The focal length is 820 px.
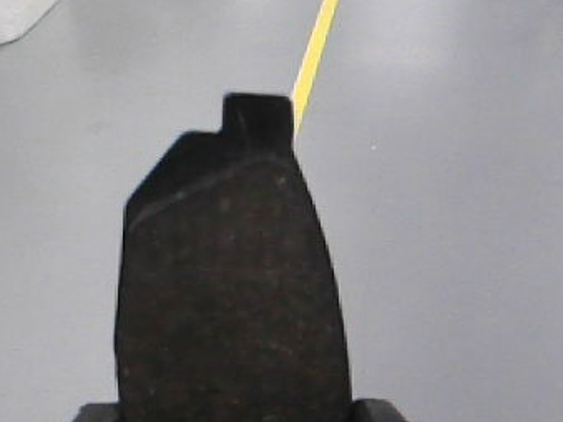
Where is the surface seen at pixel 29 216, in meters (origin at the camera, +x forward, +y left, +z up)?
(2.113, 0.660, -0.015)

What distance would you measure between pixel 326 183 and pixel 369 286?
43.9 centimetres

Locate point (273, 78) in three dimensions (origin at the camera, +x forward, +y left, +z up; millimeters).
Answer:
(2687, 29, 428)

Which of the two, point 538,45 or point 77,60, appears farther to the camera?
point 77,60

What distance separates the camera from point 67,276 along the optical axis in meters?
1.872

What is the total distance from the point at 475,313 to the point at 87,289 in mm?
844

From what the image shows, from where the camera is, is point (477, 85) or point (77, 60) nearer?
point (477, 85)

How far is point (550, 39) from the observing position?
2.784 m

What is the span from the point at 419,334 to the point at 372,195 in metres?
0.524

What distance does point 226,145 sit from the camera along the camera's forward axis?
12.9 centimetres

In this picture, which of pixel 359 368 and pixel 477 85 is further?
pixel 477 85

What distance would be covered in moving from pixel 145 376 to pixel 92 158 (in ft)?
7.531

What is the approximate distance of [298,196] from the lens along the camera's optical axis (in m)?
0.127

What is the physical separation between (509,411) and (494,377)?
8.3 cm

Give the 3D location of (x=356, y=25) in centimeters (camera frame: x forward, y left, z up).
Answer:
(302.6, -26.6, 66.7)

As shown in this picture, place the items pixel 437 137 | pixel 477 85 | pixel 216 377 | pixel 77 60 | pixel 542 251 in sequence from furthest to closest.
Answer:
pixel 77 60, pixel 477 85, pixel 437 137, pixel 542 251, pixel 216 377

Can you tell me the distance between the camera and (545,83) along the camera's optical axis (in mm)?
2509

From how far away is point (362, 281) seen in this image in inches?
70.14

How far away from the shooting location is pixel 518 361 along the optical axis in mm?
1552

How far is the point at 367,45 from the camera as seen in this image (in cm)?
287.1

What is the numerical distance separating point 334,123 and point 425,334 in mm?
930

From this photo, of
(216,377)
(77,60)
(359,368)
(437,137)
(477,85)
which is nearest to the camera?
(216,377)

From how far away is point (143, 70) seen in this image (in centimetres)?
286.3
